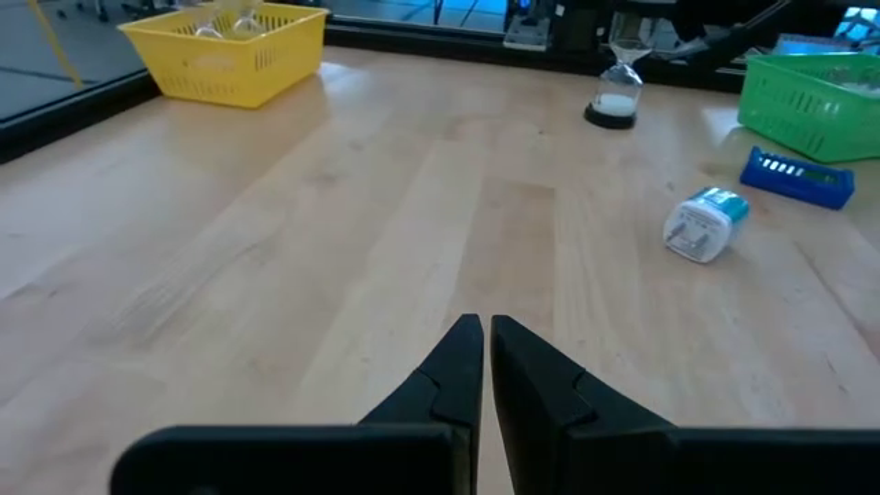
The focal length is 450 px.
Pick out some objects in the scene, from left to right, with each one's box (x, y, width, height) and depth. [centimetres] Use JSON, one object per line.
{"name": "yellow plastic basket", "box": [120, 4, 207, 105], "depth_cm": 35.1}
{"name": "hourglass", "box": [584, 12, 70, 117], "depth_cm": 38.3}
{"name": "green plastic basket", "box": [738, 54, 142, 108], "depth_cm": 34.8}
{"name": "blue plastic holder", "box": [740, 146, 114, 63], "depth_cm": 29.1}

